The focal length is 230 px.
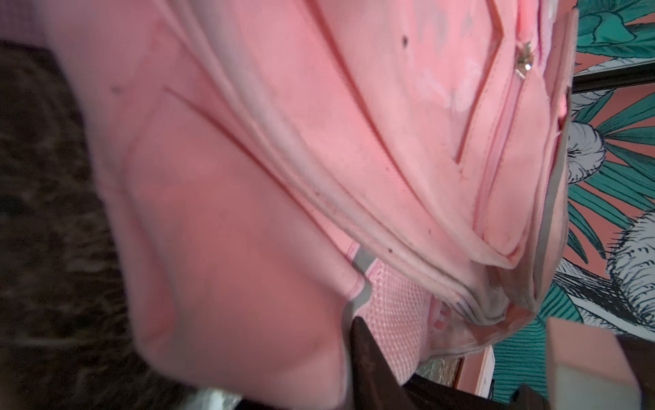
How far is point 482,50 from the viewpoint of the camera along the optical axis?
0.104 m

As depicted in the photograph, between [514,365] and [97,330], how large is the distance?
0.850m

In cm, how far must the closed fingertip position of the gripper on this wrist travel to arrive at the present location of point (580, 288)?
74.6

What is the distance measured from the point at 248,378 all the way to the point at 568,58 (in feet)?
0.755

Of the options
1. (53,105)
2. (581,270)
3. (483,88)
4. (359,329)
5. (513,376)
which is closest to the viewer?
(53,105)

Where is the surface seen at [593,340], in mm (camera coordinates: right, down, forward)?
(107, 53, 91)

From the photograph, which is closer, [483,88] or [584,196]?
[483,88]

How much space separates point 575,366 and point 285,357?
105 millimetres

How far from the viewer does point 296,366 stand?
65mm

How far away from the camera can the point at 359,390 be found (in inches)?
2.64

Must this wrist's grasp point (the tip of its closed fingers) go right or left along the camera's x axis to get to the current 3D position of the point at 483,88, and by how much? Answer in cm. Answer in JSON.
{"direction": "right", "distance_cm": 7.8}

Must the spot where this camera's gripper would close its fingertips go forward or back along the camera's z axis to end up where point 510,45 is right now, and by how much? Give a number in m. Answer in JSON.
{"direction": "forward", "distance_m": 0.025}

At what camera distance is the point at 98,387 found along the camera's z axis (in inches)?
2.48

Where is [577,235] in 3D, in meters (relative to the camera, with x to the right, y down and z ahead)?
(0.601, 0.084, 0.537)

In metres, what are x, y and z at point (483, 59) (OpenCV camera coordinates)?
(0.075, -0.059, 0.106)

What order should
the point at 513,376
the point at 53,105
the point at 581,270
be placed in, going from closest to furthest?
1. the point at 53,105
2. the point at 581,270
3. the point at 513,376

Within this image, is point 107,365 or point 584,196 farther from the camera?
point 584,196

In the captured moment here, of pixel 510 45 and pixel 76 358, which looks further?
pixel 510 45

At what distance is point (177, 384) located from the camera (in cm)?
7.7

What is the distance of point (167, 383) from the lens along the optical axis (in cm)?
7.5

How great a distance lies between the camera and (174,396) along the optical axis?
77 millimetres

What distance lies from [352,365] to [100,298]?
74mm

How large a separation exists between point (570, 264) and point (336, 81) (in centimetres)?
77.7

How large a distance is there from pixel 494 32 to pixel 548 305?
0.722 metres

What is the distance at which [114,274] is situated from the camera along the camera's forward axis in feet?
0.206

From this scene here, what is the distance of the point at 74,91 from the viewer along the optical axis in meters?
0.052

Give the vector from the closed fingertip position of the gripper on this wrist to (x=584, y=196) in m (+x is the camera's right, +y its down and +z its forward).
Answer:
(0.617, -0.053, 0.443)
